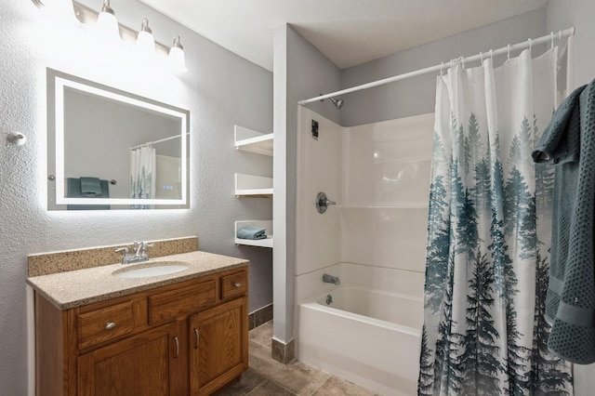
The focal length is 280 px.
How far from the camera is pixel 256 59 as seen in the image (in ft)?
8.21

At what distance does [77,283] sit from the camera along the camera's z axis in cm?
126

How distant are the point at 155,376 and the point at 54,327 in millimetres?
484

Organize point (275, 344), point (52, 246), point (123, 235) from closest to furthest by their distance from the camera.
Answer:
point (52, 246)
point (123, 235)
point (275, 344)

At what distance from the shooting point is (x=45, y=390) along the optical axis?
126 centimetres

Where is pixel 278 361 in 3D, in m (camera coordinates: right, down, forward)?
(-0.14, 1.19, 2.03)

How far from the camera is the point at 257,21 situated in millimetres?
1989

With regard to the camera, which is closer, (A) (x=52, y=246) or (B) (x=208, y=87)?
(A) (x=52, y=246)

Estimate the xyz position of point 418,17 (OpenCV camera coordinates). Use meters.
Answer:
(0.86, -1.28, 1.97)

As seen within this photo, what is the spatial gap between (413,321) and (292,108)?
1930 mm

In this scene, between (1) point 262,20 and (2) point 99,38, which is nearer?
(2) point 99,38

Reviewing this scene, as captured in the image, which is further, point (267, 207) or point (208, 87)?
point (267, 207)

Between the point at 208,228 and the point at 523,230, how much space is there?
1942mm

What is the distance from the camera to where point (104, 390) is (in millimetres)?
1154

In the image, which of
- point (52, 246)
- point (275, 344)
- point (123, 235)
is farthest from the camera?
point (275, 344)

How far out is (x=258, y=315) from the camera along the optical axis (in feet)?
8.39

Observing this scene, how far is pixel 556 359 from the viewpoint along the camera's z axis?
1252 mm

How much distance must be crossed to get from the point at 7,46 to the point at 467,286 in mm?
2497

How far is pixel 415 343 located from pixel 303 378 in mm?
772

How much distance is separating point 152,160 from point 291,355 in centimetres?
169

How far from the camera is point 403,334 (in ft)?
5.30

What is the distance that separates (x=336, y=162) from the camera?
8.39 ft

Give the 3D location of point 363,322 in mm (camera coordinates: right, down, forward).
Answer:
(419, 782, 1756)
